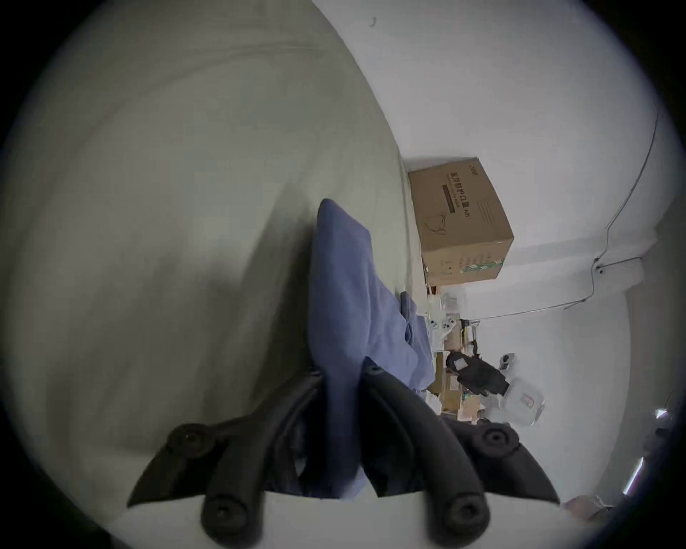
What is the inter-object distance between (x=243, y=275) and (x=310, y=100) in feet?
0.67

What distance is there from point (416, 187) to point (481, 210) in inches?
16.37

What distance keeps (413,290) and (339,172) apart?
0.43m

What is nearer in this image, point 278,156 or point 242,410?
point 242,410

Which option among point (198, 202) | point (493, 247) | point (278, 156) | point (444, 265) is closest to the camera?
point (198, 202)

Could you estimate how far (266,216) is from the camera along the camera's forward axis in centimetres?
10.9

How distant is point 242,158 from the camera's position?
9.2 cm

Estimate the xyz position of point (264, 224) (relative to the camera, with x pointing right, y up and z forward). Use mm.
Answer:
(-45, 29, 107)

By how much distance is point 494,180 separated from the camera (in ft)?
3.61

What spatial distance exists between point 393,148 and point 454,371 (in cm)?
83.5

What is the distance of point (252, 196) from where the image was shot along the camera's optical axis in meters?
0.10

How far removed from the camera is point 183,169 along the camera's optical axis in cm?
6.2

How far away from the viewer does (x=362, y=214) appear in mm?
256

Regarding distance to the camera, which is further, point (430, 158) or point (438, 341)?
point (430, 158)

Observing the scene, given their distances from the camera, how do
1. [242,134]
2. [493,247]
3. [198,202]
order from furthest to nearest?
[493,247]
[242,134]
[198,202]

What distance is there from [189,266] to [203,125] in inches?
2.86

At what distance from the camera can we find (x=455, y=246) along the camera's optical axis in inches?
34.88

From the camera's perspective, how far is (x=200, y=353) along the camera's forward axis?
6.6cm

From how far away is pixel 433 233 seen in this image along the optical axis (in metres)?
0.96

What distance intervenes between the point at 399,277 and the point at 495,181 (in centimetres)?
139.2

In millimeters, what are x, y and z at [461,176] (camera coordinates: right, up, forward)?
(712, 596, 995)

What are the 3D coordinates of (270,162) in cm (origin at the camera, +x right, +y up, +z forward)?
(-4.7, 7.4, 11.4)
